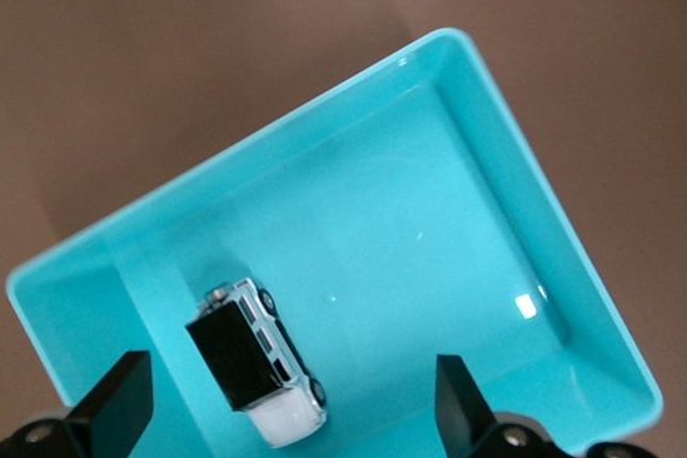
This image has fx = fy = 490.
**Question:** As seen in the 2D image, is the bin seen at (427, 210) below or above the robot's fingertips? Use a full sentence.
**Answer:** The bin seen at (427, 210) appears above the robot's fingertips in the 2D image.

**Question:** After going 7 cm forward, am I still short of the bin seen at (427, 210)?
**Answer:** Yes.

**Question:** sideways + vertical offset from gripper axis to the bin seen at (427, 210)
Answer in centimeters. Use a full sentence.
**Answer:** The gripper should go 7.9 cm to the right and 2.5 cm up.

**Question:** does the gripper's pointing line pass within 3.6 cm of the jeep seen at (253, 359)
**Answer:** No.

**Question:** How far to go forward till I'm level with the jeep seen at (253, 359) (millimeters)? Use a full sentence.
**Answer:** Depth-wise, along the approach, the jeep seen at (253, 359) lies in front of the fingers by 136 mm.

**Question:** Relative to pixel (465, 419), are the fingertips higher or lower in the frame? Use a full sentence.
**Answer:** The fingertips are higher in the frame.

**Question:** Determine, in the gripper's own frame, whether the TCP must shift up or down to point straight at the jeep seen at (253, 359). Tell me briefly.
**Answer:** Shift down.

